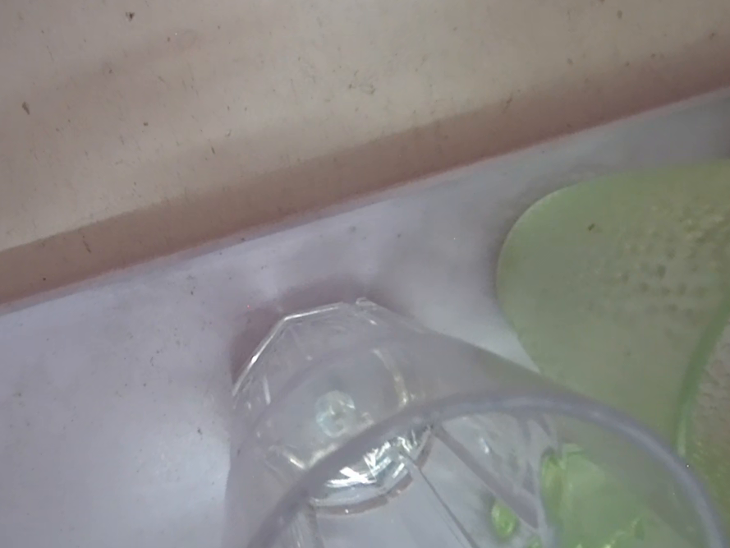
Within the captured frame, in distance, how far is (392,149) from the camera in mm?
163

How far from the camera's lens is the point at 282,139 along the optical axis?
0.15 m

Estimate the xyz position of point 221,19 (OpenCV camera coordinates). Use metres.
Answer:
(-0.038, -0.062, 0.139)

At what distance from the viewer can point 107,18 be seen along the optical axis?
5.12 inches

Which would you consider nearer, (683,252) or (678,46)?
(683,252)

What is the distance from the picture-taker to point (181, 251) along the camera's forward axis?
0.14m

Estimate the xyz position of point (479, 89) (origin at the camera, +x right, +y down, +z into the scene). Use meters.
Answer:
(0.029, -0.048, 0.167)

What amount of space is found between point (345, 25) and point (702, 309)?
0.10 m

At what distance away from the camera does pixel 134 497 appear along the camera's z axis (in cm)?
16.2

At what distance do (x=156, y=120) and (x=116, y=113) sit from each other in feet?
0.04

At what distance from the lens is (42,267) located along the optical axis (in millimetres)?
138

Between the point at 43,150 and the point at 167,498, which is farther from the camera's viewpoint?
the point at 167,498

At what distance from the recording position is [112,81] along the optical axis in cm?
13.4

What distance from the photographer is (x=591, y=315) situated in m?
0.13

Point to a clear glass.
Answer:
(458, 525)

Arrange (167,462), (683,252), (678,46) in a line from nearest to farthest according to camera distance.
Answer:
(683,252)
(167,462)
(678,46)

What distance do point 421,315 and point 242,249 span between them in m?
0.06

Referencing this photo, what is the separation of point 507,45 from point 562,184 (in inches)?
1.60
